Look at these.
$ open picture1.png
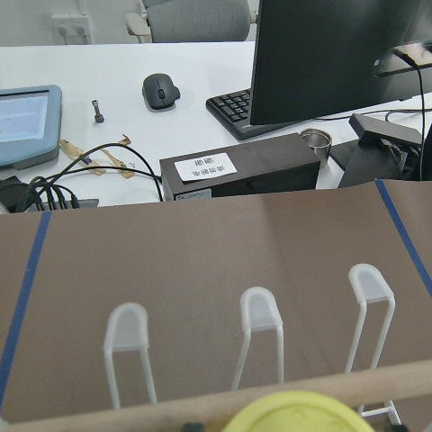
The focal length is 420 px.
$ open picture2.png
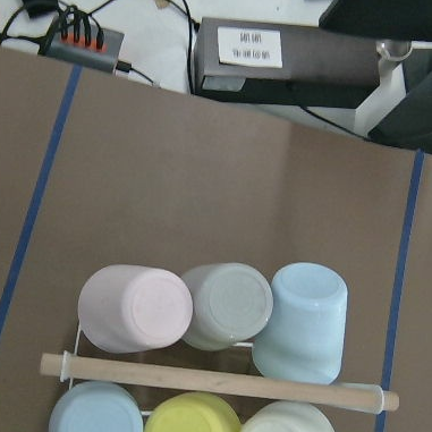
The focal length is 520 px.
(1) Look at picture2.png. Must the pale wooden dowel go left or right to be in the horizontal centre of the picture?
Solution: left
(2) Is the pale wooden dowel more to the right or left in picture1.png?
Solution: right
